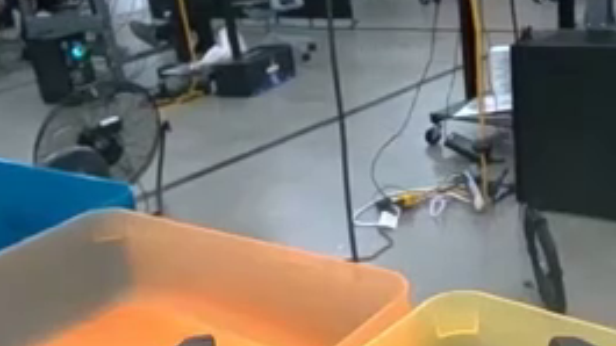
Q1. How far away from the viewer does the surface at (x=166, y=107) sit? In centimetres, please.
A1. around 498.7 centimetres

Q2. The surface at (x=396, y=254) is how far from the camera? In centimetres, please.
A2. around 250.7 centimetres

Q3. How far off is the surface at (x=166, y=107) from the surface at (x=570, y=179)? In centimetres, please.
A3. around 313.1 centimetres

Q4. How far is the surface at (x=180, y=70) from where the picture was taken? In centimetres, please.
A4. around 523.7 centimetres

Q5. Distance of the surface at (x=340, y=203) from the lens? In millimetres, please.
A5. around 3057 millimetres

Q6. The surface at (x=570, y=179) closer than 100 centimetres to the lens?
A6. no

